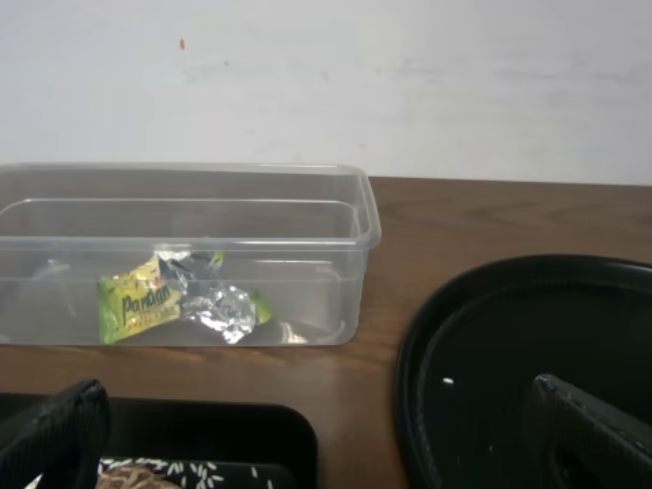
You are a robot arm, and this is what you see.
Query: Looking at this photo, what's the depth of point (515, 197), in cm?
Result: Looks like 56.6 cm.
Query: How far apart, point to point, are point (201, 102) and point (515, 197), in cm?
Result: Approximately 42.2 cm.
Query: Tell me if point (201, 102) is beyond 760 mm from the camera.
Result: no
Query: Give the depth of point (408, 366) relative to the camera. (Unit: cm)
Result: Maybe 29.6 cm.
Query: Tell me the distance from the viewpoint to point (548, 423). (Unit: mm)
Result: Close to 88 mm.
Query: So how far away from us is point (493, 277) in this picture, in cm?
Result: Close to 38.6 cm.
